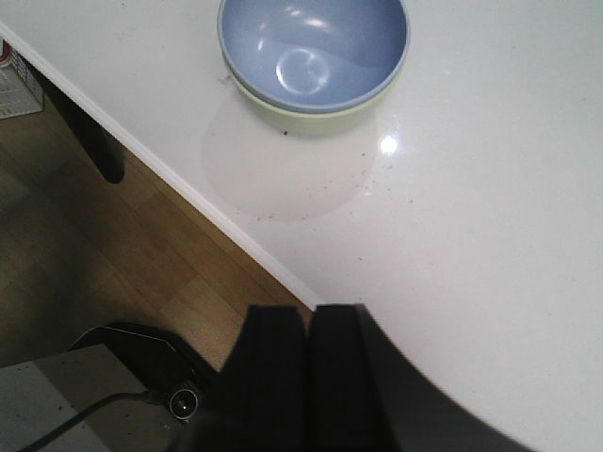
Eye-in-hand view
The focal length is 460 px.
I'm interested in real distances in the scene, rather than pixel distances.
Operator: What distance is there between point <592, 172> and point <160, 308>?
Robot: about 98.7 cm
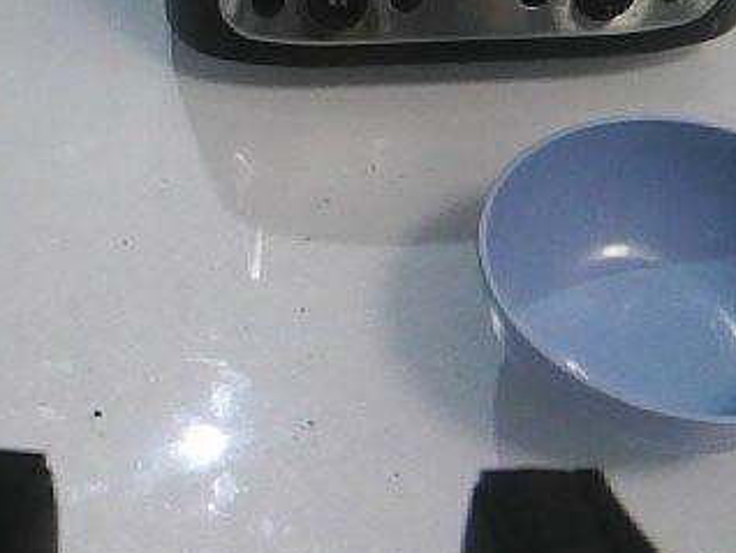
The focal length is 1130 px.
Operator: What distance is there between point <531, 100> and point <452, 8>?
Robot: about 5.8 cm
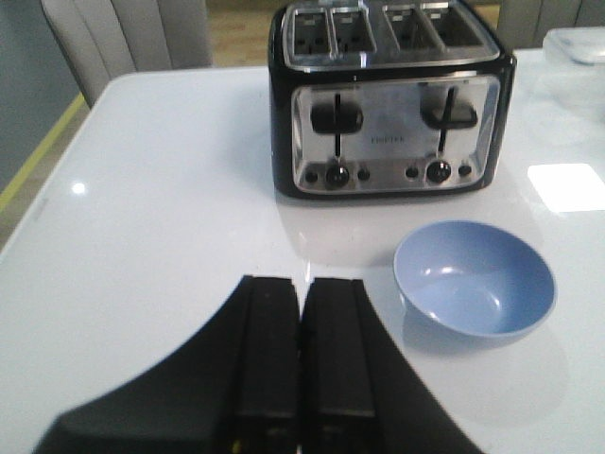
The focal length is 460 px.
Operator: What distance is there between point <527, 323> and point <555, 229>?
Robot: about 17.5 cm
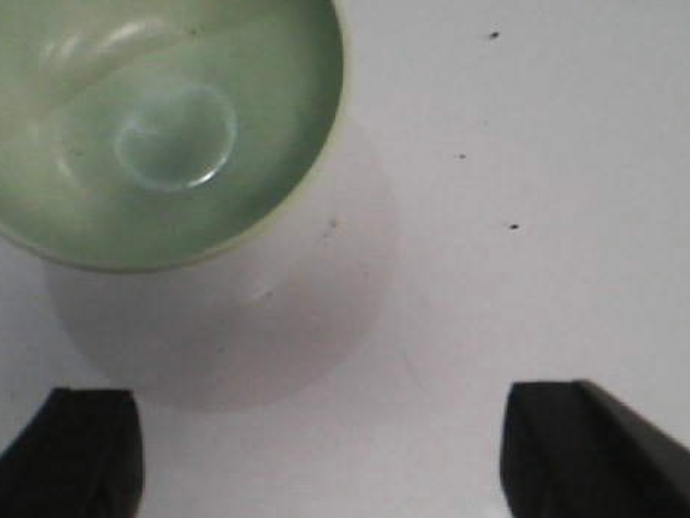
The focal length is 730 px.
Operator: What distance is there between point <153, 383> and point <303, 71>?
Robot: about 12.9 cm
